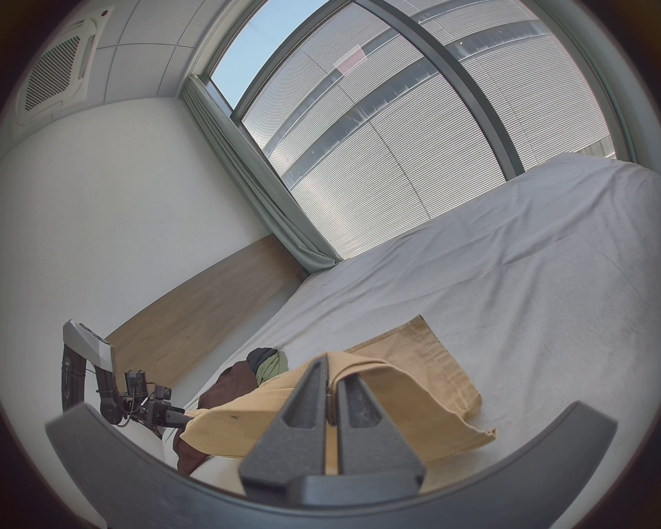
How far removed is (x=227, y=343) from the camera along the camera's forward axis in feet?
2.851

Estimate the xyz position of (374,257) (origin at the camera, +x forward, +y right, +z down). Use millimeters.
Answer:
(929, 241, -35)

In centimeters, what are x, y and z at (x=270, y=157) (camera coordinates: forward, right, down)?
(131.4, -48.8, -89.0)

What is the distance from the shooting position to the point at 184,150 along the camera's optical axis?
1.075m

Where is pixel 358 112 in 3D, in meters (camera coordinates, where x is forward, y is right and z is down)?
(0.908, 0.185, -0.960)

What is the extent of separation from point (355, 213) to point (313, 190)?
361 millimetres

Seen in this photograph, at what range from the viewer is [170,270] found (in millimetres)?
808

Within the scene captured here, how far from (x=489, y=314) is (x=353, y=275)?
0.672 meters

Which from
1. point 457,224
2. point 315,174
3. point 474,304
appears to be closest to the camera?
point 474,304

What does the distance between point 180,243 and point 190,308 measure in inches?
16.16

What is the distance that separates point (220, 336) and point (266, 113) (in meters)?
1.691

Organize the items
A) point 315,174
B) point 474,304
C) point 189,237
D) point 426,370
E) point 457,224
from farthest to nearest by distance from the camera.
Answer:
point 315,174 > point 189,237 > point 457,224 > point 474,304 > point 426,370

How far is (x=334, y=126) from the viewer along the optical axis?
39.73 inches

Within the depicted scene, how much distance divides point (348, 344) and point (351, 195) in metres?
1.006

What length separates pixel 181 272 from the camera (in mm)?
856

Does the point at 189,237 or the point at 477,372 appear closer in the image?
the point at 477,372

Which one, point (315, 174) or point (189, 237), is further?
point (315, 174)

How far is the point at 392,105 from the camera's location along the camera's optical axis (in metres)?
0.809

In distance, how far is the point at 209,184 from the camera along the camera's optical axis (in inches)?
46.22

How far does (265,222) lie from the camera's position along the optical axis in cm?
133.8

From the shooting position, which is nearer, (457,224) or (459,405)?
(459,405)

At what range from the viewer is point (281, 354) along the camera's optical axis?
54.2cm

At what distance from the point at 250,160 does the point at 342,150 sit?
69.3cm
